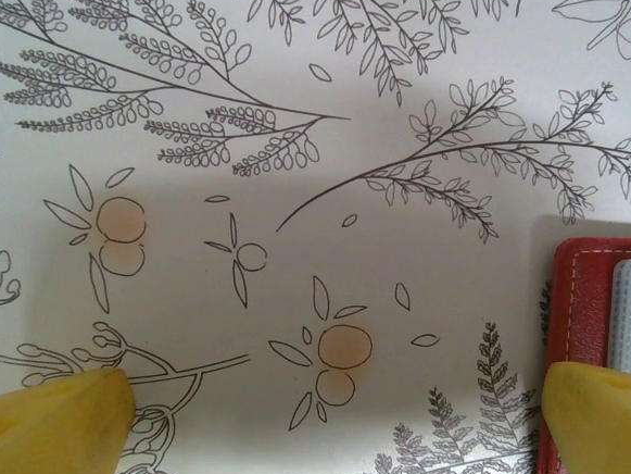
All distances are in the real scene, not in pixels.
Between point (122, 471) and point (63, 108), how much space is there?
8.2 centimetres

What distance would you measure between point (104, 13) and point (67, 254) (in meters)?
0.052

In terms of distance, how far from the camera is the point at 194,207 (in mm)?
95

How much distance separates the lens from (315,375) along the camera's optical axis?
0.329ft

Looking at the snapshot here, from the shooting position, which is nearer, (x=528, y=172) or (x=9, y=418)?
(x=9, y=418)

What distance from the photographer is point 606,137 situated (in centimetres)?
10.1

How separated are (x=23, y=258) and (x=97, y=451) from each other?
0.143 ft

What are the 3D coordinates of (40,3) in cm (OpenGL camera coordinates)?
(-5.8, 4.9, -8.9)

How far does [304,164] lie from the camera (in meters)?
0.096

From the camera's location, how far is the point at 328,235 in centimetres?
9.8

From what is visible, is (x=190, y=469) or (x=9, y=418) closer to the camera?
(x=9, y=418)

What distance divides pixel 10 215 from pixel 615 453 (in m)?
0.126

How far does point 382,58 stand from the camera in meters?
0.095

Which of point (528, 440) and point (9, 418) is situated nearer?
point (9, 418)

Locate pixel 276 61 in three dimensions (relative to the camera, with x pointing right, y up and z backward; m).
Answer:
(-0.009, 0.039, -0.094)

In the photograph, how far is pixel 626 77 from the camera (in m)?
0.100

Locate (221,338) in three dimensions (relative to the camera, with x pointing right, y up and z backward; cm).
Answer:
(-2.2, -2.3, -9.8)

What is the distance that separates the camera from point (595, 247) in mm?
98

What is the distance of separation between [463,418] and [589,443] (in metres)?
0.031

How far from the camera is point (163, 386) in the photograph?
9.8cm

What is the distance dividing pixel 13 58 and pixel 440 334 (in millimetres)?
112
